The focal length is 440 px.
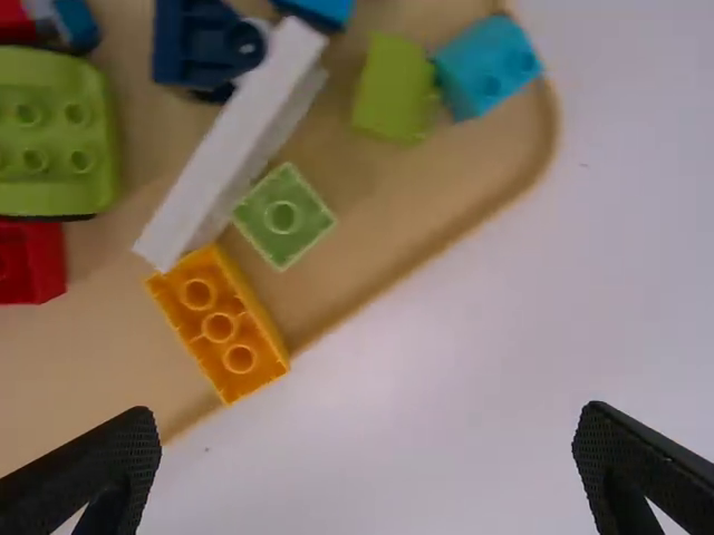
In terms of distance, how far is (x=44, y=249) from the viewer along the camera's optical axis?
0.569ft

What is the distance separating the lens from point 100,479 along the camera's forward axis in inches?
2.94

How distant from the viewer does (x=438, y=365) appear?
0.22 metres

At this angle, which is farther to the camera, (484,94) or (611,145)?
(611,145)

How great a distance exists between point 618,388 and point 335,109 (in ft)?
0.69

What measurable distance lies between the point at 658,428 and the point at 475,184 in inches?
7.18

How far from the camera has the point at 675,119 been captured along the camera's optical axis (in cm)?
21.2

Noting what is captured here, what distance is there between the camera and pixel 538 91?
19.4 centimetres

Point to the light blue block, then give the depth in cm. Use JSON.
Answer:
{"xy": [474, 58], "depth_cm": 16.7}

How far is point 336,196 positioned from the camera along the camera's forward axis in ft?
0.65

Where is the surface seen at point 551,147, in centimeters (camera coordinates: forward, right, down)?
(20.3, 8.7, -5.8)

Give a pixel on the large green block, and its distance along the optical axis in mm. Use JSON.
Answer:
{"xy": [56, 193], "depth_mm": 158}

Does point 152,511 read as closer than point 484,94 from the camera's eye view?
No

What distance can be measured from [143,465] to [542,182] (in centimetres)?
19.3

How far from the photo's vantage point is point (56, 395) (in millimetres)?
200

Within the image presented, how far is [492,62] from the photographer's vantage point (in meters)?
0.17

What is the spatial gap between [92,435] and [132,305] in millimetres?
135

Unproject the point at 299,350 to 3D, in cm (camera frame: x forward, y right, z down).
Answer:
(20.6, -3.2, 3.7)

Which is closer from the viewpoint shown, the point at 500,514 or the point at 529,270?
the point at 529,270
